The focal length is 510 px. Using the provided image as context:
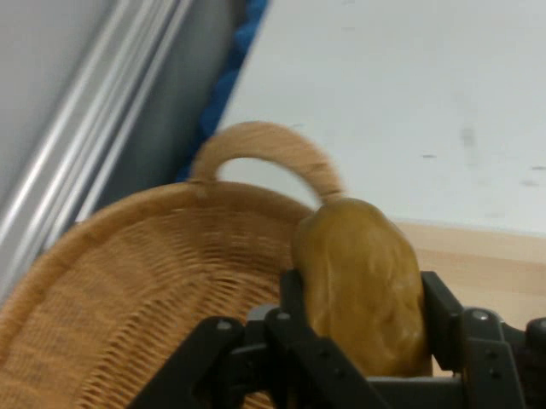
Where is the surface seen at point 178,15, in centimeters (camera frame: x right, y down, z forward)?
(-11.9, -23.7, 65.1)

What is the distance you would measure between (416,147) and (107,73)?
13.10 inches

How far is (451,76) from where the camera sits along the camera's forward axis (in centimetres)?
45.4

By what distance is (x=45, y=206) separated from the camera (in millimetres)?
494

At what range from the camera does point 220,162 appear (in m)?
0.32

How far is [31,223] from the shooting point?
488mm

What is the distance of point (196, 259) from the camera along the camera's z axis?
38.6cm

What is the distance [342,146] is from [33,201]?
0.30 meters

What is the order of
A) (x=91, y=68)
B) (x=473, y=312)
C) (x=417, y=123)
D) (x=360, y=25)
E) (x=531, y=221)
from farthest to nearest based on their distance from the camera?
(x=91, y=68) > (x=360, y=25) > (x=417, y=123) > (x=531, y=221) > (x=473, y=312)

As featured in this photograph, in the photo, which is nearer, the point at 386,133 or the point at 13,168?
the point at 386,133

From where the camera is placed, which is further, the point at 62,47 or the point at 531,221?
the point at 62,47

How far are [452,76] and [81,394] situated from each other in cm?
39.1

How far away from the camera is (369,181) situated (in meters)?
0.42

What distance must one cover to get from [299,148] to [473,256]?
17.7cm

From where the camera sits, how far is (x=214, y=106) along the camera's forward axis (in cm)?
69.9

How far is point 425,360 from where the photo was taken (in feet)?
0.49

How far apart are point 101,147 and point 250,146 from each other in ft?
0.95

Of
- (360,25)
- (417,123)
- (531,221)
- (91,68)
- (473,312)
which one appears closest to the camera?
(473,312)

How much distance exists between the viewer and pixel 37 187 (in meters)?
0.50

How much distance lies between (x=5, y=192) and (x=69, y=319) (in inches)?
7.98

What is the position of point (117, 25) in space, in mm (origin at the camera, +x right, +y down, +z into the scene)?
(-173, -199, 577)

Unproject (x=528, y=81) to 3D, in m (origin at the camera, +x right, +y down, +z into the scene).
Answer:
(0.216, -0.104, 0.441)

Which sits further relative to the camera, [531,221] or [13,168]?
[13,168]
